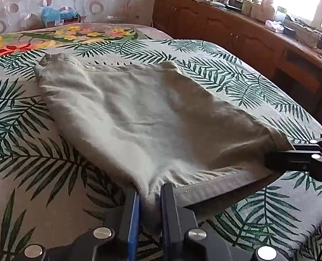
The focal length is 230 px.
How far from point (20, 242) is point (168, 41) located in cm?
47.0

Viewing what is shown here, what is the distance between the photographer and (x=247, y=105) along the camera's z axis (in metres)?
0.327

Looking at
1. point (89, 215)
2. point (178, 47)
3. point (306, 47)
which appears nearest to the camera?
point (89, 215)

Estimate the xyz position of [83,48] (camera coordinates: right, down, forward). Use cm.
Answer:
(-14.2, -15.2, 38.1)

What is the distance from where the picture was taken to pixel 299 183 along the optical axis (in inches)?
8.77

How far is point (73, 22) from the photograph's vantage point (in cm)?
161.2

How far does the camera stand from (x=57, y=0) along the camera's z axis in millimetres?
1576

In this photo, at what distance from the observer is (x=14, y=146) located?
0.187m

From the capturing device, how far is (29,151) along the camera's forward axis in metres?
0.187

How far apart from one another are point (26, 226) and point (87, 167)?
0.250ft

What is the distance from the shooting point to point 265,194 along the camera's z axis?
20.2cm

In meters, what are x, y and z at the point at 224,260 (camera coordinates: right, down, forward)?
(0.020, 0.041, 0.061)

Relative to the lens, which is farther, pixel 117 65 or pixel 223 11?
pixel 223 11

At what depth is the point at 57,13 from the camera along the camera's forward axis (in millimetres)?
1592

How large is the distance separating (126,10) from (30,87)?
6.643ft

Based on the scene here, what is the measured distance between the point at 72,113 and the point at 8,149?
0.078 metres

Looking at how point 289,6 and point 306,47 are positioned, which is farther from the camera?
point 289,6
